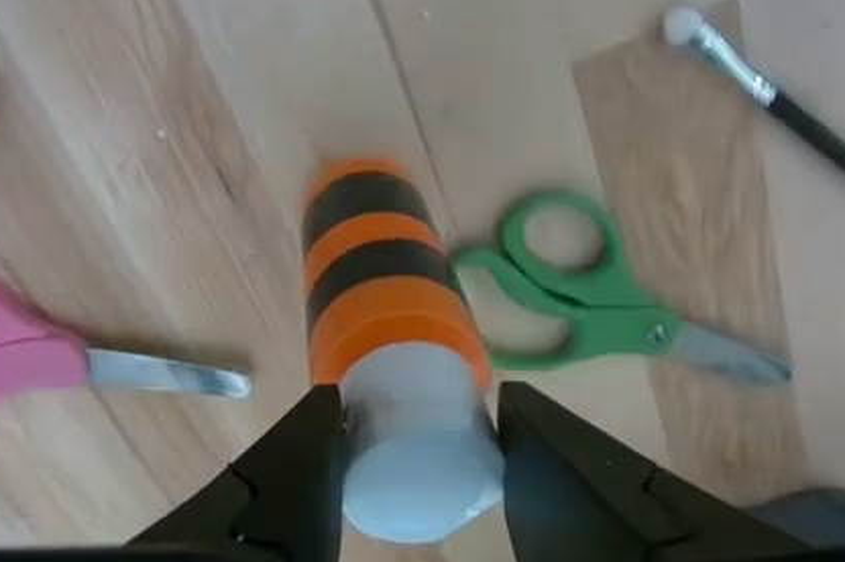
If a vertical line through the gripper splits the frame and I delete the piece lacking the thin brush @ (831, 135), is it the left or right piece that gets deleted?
left
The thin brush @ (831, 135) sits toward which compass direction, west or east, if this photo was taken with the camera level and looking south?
west
